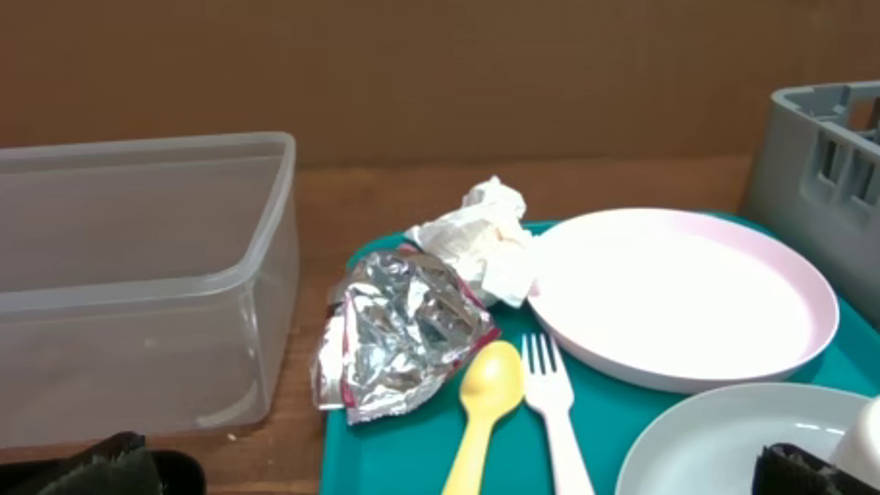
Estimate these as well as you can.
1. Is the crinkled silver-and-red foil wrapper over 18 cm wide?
no
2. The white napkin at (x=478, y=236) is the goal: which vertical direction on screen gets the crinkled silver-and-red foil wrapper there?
up
